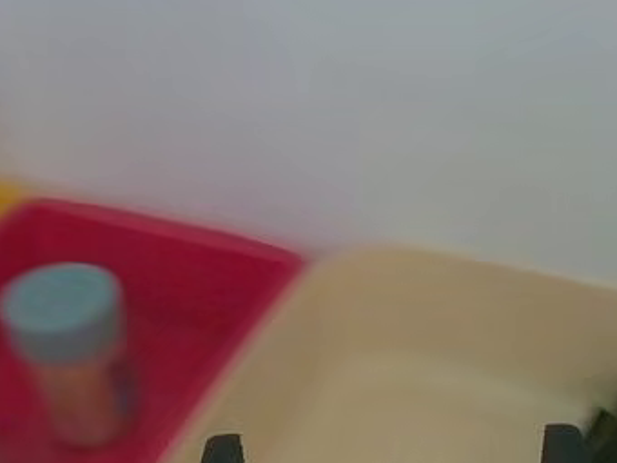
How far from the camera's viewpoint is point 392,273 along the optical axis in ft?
1.16

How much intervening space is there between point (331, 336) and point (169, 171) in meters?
0.15

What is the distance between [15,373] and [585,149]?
1.052 feet

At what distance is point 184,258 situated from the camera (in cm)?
40.7

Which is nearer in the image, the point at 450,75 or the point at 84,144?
the point at 450,75

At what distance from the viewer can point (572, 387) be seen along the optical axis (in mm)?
346

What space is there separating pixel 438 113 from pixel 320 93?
2.42 inches

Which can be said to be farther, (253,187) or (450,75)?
(253,187)

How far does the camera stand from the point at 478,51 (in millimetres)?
323

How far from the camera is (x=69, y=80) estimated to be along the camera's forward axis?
0.42 m

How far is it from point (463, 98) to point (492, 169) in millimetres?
39

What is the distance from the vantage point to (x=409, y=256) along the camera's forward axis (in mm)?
346

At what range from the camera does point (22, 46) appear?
1.388 feet

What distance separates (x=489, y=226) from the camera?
36.7cm

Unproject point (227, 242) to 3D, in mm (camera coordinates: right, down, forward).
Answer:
(-44, 7, 398)

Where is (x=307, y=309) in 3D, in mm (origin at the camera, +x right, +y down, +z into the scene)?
(0, 39, 350)

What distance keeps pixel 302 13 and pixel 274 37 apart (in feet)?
0.07

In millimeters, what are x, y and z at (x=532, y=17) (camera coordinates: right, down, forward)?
(96, -91, 305)

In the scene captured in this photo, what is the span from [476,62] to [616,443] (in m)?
0.18

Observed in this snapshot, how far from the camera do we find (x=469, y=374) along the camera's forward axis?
1.190 ft

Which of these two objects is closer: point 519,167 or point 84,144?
point 519,167
